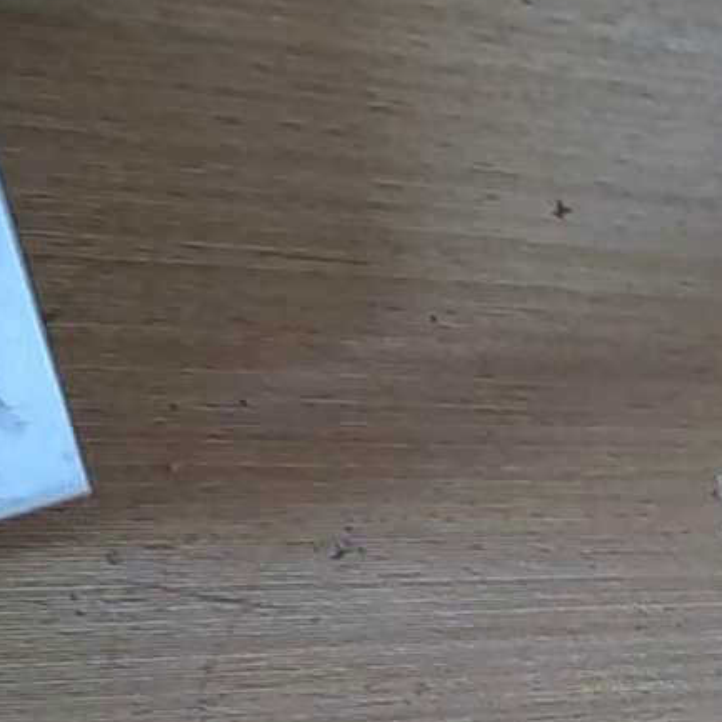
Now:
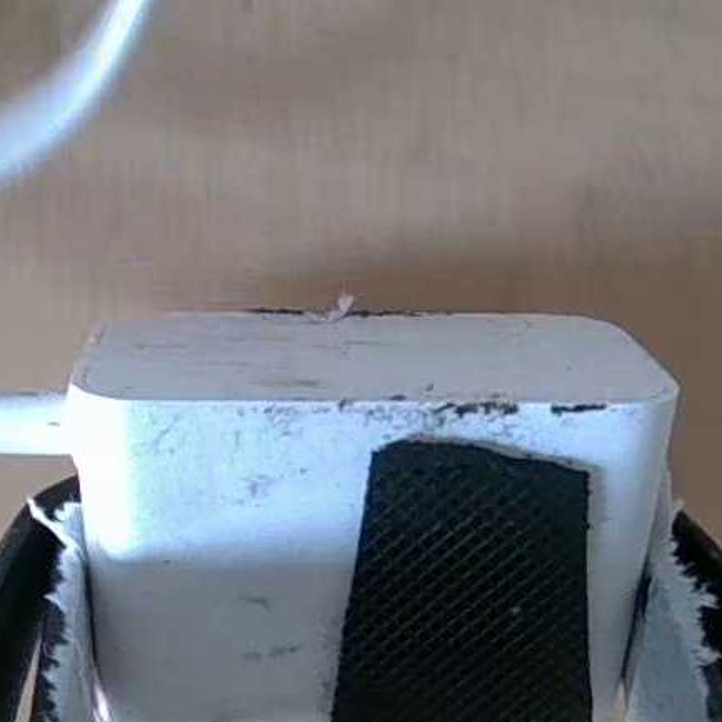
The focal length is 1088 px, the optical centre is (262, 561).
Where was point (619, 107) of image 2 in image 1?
out of view
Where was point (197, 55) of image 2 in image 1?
out of view
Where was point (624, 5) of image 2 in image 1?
out of view
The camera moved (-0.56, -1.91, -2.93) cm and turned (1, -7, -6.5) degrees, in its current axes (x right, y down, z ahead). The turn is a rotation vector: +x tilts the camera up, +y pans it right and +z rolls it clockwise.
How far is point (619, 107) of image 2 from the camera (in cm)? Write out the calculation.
Match in image 1: out of view, so can't triangulate
Depth ≈ 14.9 cm
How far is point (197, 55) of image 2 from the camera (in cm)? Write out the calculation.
Match in image 1: out of view, so can't triangulate
Depth ≈ 14.0 cm
